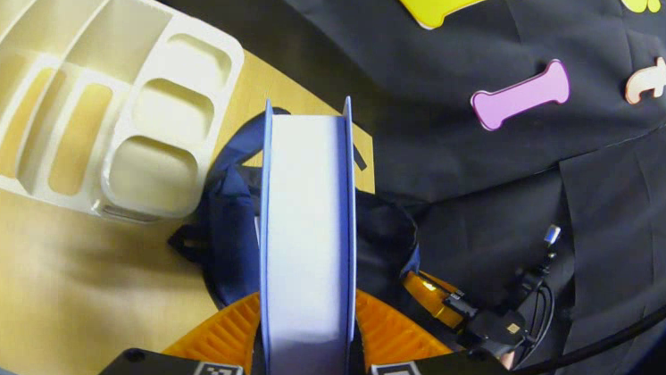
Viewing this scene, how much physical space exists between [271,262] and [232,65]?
0.26 metres

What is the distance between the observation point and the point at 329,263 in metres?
0.11

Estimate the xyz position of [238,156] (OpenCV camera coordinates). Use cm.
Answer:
(-16.0, -5.9, 46.0)

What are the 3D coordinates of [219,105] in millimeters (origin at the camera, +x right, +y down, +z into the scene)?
(-118, -96, 265)

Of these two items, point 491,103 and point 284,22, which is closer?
point 284,22

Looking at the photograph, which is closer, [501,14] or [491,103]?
[501,14]

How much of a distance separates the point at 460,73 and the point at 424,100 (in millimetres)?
128

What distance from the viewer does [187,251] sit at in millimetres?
352

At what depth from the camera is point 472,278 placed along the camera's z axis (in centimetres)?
88.2

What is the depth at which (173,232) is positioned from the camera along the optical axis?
350 mm

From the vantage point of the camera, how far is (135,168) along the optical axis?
20.6 centimetres

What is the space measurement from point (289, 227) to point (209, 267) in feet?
1.05

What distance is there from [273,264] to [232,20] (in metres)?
0.53

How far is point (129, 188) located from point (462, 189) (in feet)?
2.94

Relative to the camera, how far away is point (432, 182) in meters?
0.90

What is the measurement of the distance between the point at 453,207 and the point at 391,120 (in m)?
0.40

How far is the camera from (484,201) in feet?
2.73

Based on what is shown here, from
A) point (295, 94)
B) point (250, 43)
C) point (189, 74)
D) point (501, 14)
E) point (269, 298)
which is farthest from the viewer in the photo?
point (295, 94)

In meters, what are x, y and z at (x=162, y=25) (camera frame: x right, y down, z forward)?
(-0.175, -0.190, 0.207)

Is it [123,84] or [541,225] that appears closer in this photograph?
[123,84]

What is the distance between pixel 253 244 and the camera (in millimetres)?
403

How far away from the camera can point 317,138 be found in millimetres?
124

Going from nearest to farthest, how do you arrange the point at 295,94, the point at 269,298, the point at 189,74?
the point at 269,298 → the point at 189,74 → the point at 295,94
